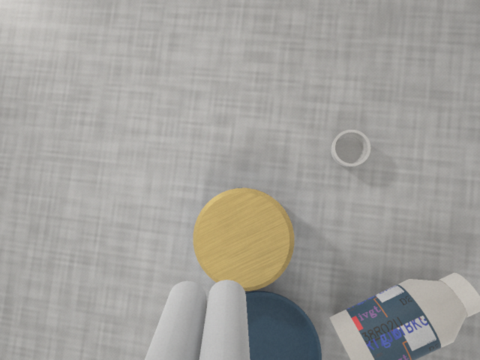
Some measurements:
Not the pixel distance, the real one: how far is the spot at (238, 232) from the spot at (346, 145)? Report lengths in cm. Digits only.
12.6
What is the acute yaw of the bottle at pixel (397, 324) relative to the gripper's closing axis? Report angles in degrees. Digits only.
26
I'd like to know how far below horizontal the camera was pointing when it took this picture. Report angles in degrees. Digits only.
82
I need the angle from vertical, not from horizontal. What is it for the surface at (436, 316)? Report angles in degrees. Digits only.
78
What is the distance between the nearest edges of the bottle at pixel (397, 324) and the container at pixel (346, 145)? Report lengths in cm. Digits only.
10.1
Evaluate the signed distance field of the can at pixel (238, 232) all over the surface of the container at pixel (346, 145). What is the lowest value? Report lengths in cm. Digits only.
6.2
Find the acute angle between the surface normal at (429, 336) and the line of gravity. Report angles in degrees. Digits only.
10
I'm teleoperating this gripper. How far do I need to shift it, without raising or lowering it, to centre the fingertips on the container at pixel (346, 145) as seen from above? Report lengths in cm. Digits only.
12.0
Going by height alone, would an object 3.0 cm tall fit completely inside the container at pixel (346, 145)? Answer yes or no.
No
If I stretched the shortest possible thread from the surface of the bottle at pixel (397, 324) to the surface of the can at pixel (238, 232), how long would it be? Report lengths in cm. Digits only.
5.3
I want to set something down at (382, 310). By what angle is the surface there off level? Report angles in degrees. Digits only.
55
